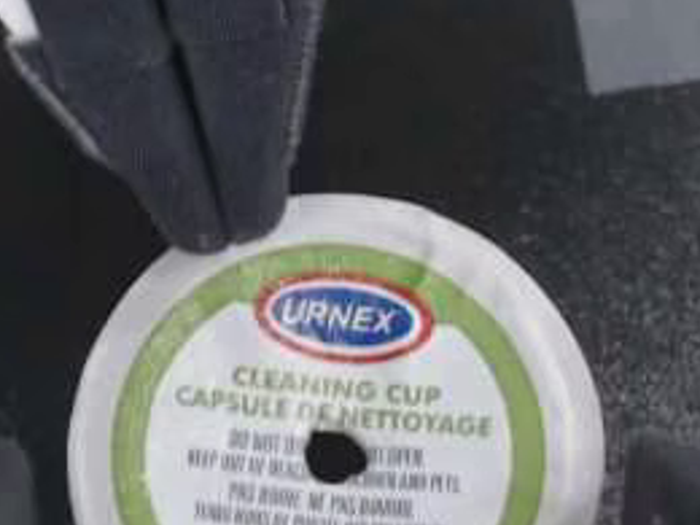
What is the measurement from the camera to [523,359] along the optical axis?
165mm

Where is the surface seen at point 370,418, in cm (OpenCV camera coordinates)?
(0.2, 1.5, 16.4)

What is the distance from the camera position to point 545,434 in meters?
0.163

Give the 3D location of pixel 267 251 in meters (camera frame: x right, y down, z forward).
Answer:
(-0.008, -0.001, 0.170)

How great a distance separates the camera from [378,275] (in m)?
0.168

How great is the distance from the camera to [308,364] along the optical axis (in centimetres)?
16.6

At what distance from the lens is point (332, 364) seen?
0.165m

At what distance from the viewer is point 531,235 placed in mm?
212

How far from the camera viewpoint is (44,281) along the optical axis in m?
0.211

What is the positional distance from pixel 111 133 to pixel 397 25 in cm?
6.9

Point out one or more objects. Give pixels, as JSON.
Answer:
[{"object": "capsule", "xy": [335, 459]}]

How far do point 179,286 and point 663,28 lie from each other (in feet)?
0.268

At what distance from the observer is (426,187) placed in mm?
214
